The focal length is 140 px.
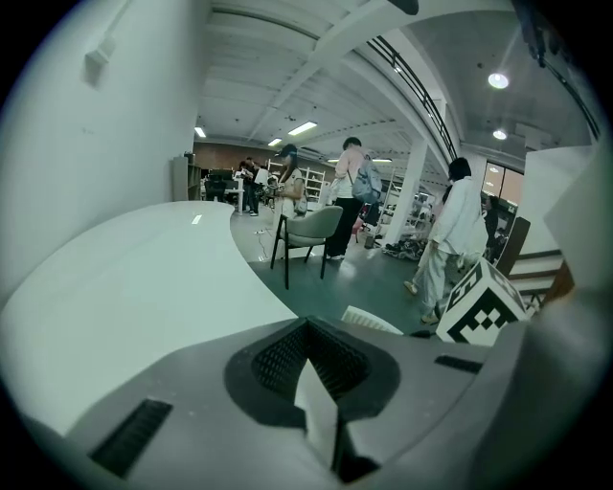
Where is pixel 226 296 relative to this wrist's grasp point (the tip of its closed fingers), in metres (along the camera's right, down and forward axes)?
(-0.111, 0.012, 0.062)

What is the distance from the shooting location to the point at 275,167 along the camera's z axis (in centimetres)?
484.5

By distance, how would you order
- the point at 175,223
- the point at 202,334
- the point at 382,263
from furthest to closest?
the point at 382,263, the point at 175,223, the point at 202,334

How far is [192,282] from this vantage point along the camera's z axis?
6.86 inches

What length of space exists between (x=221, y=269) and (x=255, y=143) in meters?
5.809

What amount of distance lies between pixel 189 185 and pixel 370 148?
5117 millimetres

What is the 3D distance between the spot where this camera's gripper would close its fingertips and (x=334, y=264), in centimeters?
180.6

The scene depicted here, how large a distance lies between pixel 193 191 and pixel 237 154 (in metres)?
4.111

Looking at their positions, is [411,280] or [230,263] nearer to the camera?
[230,263]

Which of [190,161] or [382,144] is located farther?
[382,144]

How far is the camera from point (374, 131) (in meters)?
2.582

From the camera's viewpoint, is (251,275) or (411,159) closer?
(251,275)

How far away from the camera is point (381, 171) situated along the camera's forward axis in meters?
4.514

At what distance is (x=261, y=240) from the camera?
2472mm

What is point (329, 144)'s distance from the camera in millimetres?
4097

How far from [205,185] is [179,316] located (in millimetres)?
3646

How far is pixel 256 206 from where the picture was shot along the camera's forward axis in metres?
4.235

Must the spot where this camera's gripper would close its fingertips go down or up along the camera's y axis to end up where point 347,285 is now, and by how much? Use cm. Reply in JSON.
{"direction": "down", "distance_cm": 36.4}

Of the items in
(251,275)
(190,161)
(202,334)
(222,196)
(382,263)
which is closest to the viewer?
(202,334)

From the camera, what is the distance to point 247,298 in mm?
179

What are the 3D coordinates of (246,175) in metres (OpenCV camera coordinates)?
(-1.643, -2.016, 3.690)

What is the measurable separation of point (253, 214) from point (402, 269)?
3.865 m

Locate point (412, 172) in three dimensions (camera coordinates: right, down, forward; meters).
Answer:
(2.150, -1.484, 2.316)

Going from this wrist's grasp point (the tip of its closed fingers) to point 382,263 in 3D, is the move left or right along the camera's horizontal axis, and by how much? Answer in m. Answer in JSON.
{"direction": "right", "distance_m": 1.245}

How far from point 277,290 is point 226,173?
3.435 metres

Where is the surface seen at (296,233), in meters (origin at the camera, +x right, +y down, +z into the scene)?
(-0.064, -0.098, 1.104)

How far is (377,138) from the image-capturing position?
3.128 metres
